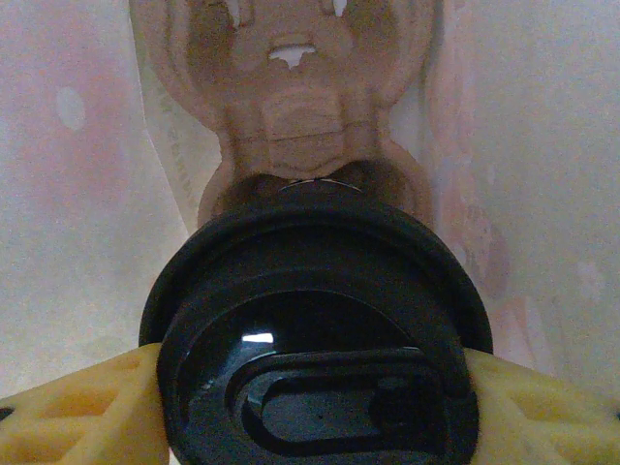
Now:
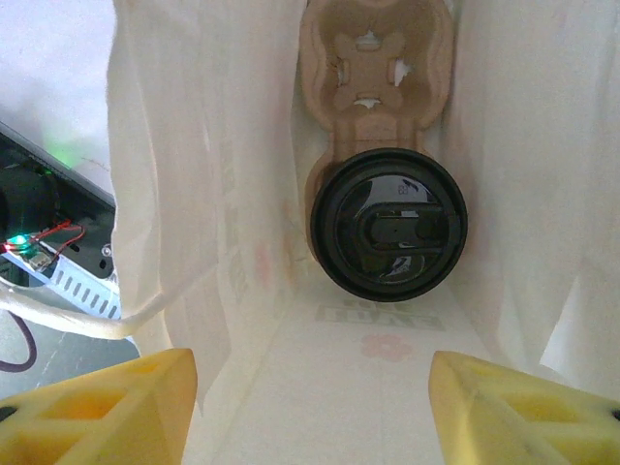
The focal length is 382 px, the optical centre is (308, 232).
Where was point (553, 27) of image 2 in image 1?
out of view
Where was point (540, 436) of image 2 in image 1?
on the gripper
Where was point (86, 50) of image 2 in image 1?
out of view
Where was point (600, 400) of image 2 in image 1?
on the gripper
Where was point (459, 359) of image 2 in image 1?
on the gripper
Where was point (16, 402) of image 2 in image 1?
on the gripper
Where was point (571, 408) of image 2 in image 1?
on the gripper
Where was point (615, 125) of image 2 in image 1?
out of view
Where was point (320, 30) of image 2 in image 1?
out of view
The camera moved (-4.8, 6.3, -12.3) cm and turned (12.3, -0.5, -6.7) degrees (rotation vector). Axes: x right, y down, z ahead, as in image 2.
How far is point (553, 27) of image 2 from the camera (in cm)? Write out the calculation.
Same point in image 1: out of view, so can't triangulate
Estimated depth ≈ 13.8 cm
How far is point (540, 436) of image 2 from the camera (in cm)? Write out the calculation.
Same point in image 1: it moves with the camera, so can't triangulate
Estimated depth ≈ 5.7 cm
